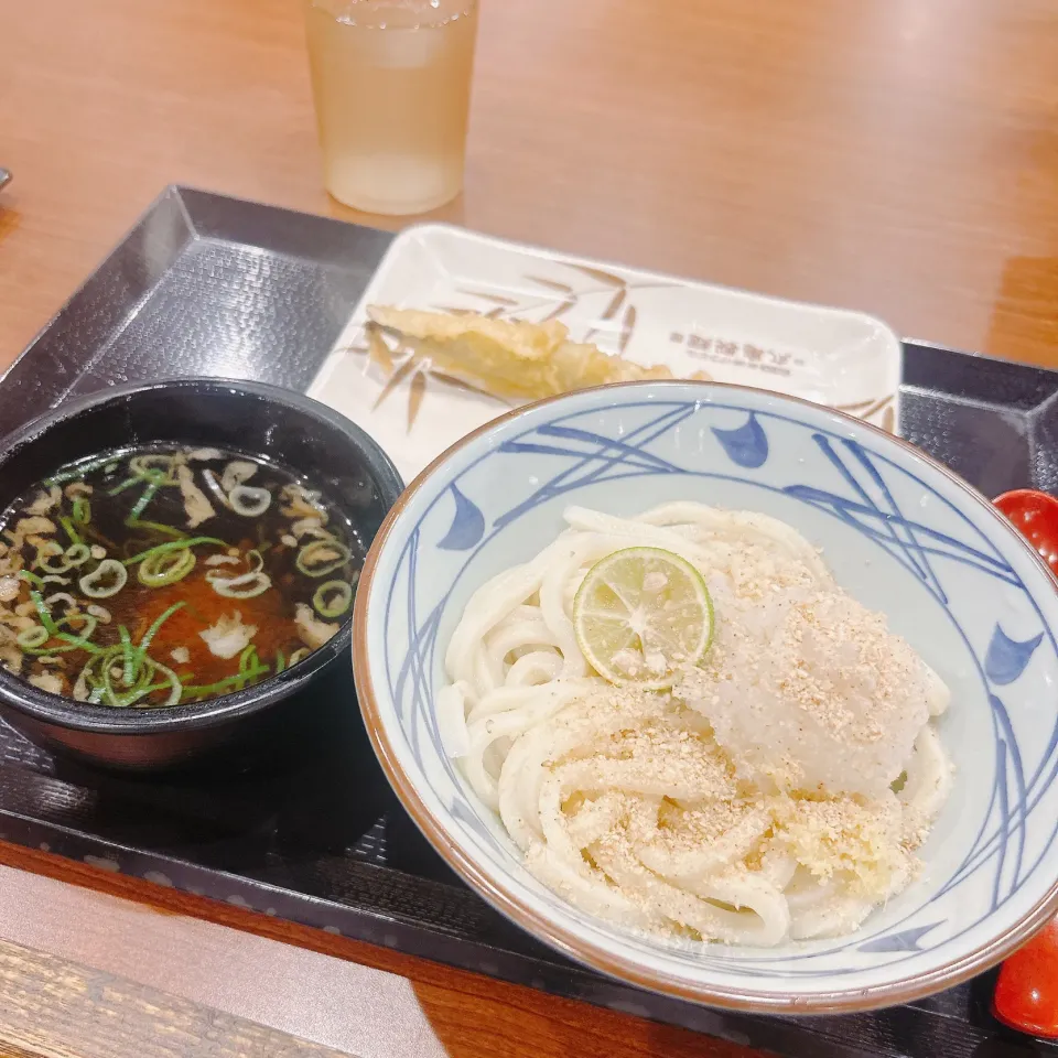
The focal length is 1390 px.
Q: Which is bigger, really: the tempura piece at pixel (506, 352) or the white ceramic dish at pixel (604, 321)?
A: The white ceramic dish.
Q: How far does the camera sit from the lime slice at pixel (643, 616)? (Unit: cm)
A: Around 36.1 cm.
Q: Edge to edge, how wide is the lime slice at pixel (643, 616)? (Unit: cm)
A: Around 3.7 cm.
